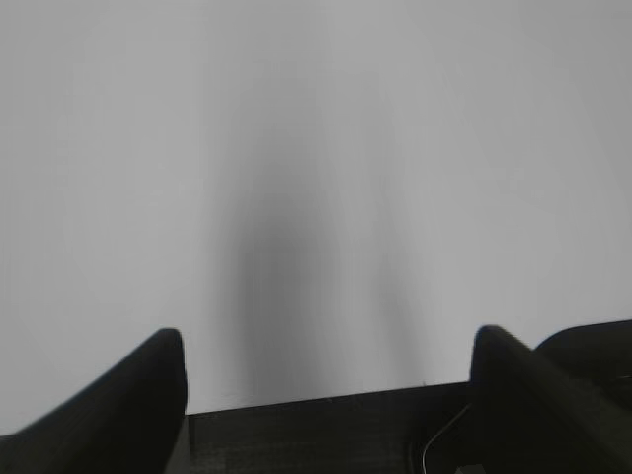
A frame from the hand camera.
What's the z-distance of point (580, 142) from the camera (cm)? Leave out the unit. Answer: 32.1
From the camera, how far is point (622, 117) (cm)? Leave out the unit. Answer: 32.1
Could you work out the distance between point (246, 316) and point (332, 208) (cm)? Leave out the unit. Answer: 9.2
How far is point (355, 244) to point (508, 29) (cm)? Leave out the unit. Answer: 18.7
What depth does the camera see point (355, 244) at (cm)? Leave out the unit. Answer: 32.4
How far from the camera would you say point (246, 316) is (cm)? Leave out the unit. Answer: 32.3
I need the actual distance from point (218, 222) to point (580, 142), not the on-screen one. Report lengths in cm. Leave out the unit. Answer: 24.7
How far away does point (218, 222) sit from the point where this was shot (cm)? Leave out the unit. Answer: 34.0
